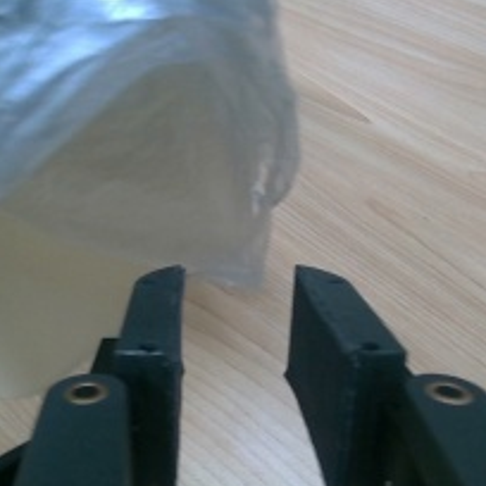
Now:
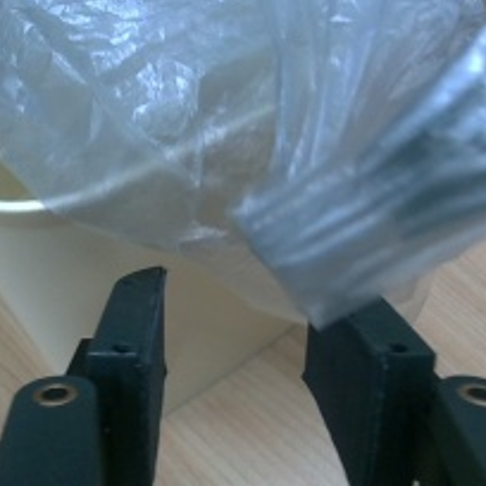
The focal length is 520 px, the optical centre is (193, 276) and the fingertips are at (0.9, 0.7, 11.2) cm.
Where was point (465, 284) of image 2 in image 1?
[340, 228]
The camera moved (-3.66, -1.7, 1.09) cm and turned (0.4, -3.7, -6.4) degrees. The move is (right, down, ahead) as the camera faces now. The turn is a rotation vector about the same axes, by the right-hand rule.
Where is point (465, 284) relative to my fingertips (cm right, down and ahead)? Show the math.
Same point in image 1: (340, 228)
Lens distortion: small
Corrected for the turn = (340, 228) rotated by (-0.4, 3.7, 6.4) degrees = (381, 250)
Parallax in x = 381 - 465 = -84 px
Pixels from centre = 381 - 193 = 188 px
Depth = (focal length * move right - pixels from centre * move ahead) / parallax = (520 * (-3.66) - 188 * 1.09) / (-84) = (-1903.2 - 204.92) / (-84) = -2108.12 / (-84) = 25.1 cm
Right of the camera = (x - centre x) * depth / focal length = (465 - 193) * 25.1 / 520 = 13.1 cm
Down from the camera = (y - centre y) * depth / focal length = (284 - 276) * 25.1 / 520 = 0.4 cm
From the fingertips = (right, down, depth) - fingertips = (13.1, 0.4, 25.1) - (0.9, 0.7, 11.2) = (12.2, -0.3, 13.9) cm
Would closing now pinch that exact spot? no
